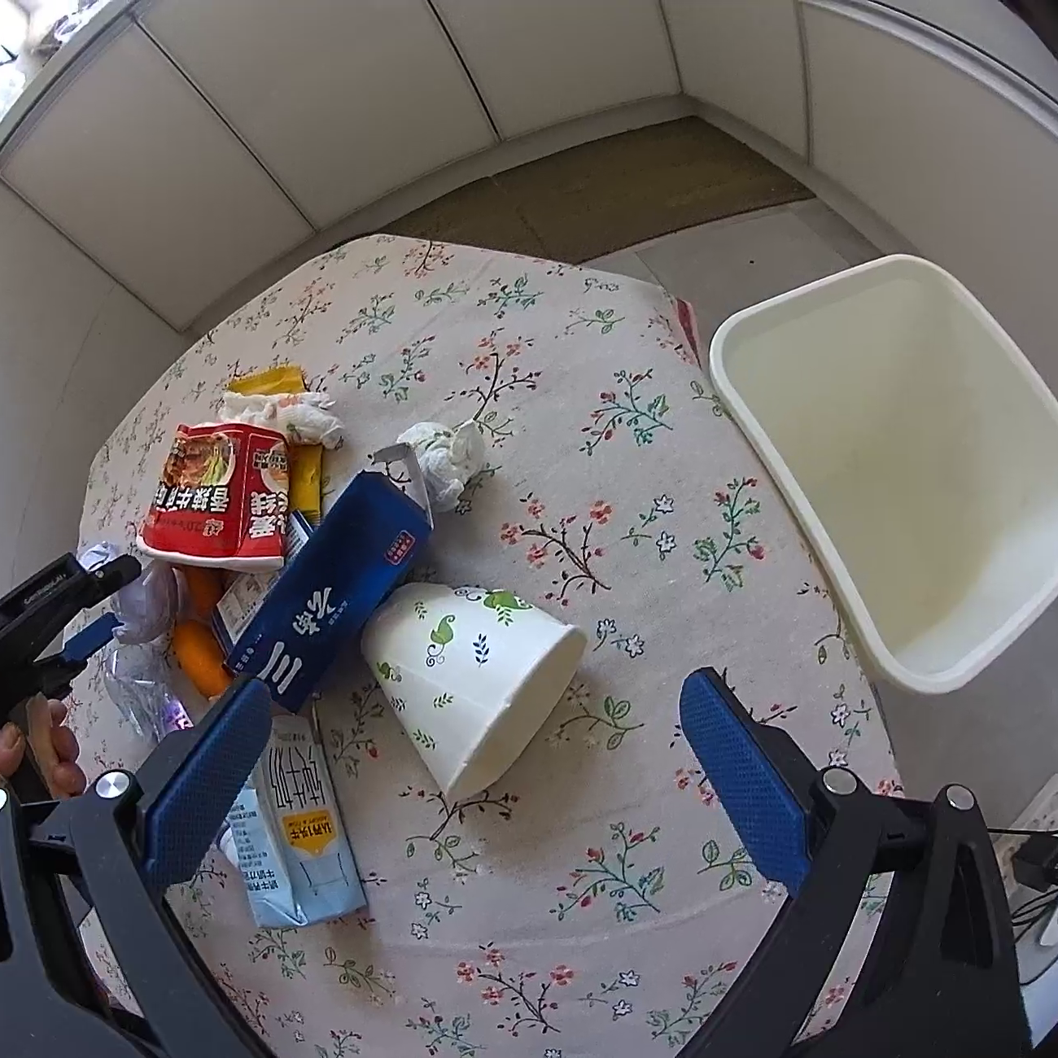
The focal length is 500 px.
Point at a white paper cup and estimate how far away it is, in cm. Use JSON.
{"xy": [469, 666], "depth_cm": 18.5}
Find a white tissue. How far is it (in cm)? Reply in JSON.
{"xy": [303, 417], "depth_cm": 29.1}
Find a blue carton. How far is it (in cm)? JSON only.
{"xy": [365, 541], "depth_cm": 20.2}
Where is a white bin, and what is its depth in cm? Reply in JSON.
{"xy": [859, 442], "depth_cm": 33.9}
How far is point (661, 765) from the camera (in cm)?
17.9
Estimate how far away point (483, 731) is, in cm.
17.0
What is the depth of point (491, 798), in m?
0.200
